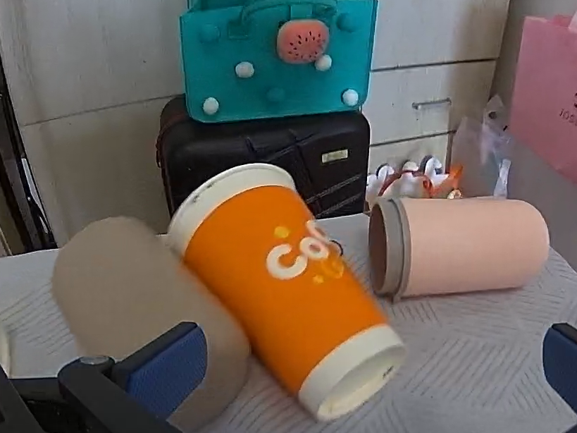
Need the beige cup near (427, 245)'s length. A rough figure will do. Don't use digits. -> twelve centimetres
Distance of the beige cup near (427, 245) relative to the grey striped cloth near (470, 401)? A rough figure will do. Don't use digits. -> ten centimetres
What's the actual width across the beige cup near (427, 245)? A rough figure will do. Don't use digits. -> six centimetres
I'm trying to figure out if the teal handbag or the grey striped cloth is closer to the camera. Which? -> the grey striped cloth
